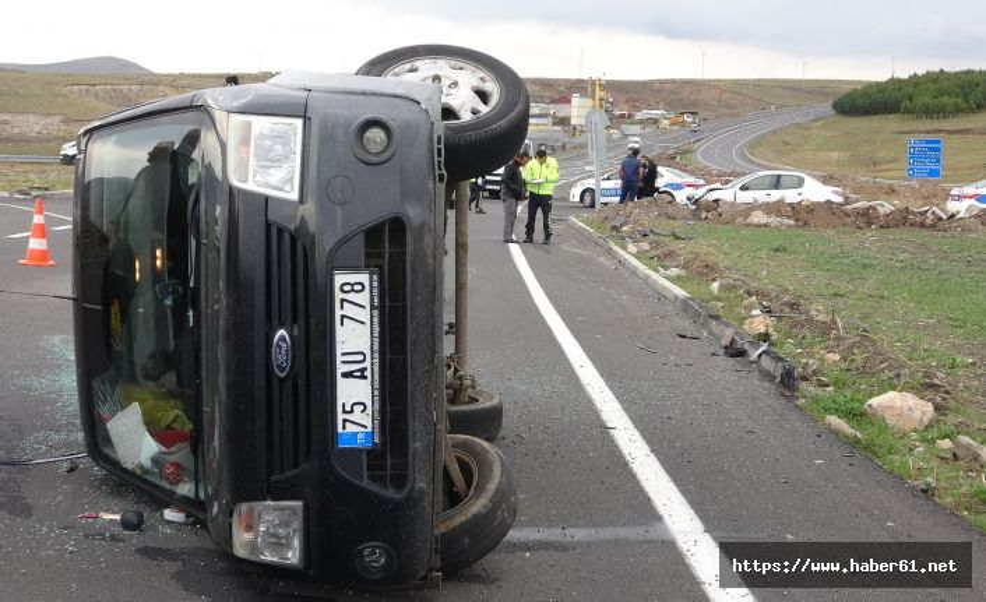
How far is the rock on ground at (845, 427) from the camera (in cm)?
716.4
